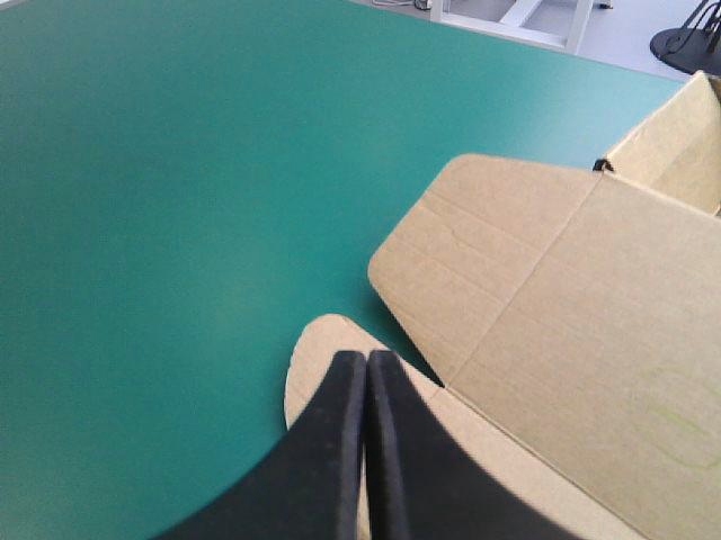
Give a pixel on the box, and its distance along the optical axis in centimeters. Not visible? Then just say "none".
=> (541, 293), 34 cm
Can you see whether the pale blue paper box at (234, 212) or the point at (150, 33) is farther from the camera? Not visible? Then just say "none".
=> none
